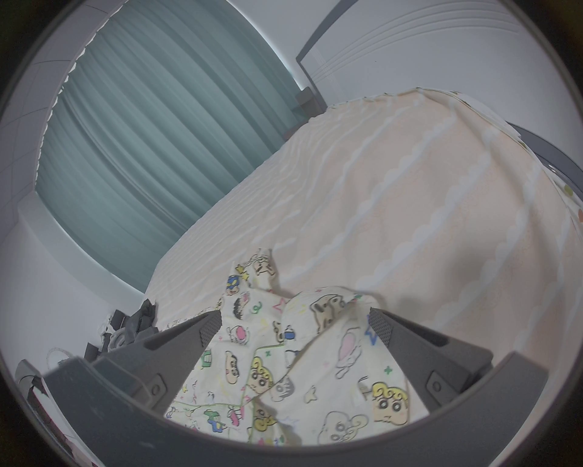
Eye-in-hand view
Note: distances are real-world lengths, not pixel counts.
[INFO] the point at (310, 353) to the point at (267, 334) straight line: 6.5 centimeters
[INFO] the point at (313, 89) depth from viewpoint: 82.4 centimeters
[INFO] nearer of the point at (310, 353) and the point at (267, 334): the point at (310, 353)
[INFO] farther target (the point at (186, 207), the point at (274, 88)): the point at (186, 207)
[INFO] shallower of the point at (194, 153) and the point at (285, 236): the point at (285, 236)
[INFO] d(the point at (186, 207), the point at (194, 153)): 54.6 centimeters
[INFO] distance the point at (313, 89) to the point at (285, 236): 110.8 centimeters
